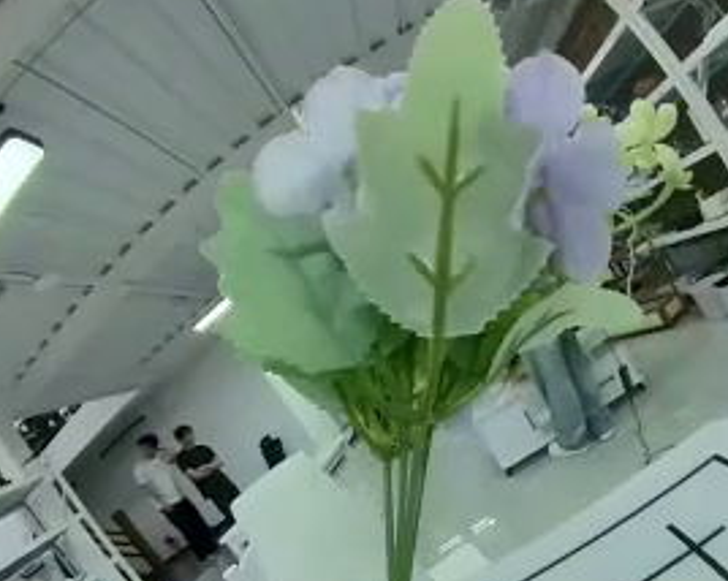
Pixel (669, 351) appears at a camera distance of 2.25 meters.
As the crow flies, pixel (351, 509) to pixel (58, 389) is 4.78 meters.
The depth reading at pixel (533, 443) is 2.04 meters.
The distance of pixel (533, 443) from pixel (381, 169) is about 2.30 meters.
